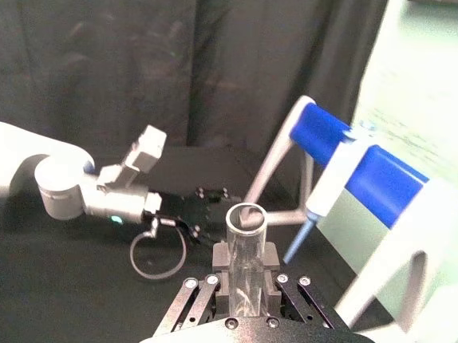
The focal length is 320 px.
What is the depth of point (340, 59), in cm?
85.2
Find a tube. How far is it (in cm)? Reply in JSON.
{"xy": [246, 239], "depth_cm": 15.2}
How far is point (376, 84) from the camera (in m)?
0.867
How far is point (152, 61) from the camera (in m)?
0.765
